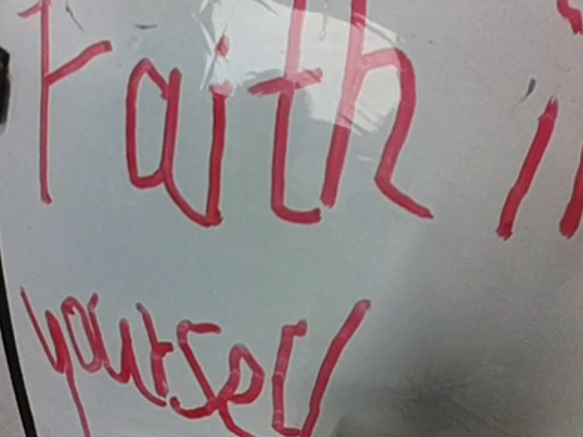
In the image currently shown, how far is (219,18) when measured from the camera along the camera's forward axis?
0.317 feet

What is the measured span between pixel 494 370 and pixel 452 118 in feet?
0.177

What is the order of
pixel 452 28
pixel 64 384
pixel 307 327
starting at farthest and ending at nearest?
pixel 64 384
pixel 307 327
pixel 452 28

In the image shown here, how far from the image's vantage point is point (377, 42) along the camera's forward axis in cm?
9.0

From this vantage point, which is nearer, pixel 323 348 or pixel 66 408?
pixel 323 348

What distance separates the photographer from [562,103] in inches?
3.27

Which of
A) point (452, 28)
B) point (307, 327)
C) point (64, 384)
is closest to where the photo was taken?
point (452, 28)

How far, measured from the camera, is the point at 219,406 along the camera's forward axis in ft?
0.411

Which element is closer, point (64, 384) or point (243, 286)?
point (243, 286)

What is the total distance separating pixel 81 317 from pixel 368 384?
0.077 meters

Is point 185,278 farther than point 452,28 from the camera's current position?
Yes

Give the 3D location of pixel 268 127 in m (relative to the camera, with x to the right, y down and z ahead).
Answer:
(-0.005, -0.018, 0.100)

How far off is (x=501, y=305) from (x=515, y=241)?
0.045 ft

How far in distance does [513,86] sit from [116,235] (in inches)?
3.66

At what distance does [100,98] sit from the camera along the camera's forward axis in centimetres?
10.9

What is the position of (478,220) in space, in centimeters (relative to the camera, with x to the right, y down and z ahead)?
(3.6, 0.0, 9.4)

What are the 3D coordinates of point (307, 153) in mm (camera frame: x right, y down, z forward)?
(3, -13, 100)

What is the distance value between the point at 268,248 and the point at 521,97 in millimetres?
59

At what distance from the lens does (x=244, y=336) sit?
11.6 cm

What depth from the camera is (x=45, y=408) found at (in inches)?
5.77

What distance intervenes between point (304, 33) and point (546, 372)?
8.6 cm

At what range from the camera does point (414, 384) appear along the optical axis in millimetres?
107

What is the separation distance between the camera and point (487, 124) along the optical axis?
0.290ft
